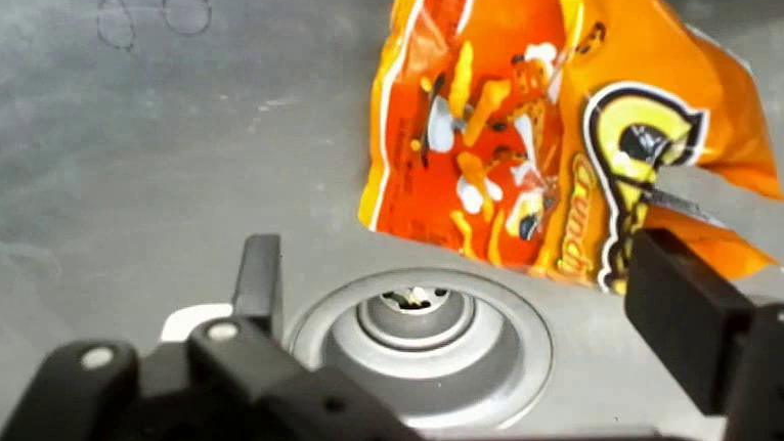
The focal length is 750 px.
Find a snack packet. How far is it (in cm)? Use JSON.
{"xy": [553, 90], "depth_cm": 17.8}
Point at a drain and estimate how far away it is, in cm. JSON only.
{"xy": [430, 333], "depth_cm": 35.8}
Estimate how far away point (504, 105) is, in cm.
18.7
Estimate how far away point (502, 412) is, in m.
0.35
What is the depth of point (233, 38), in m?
0.23
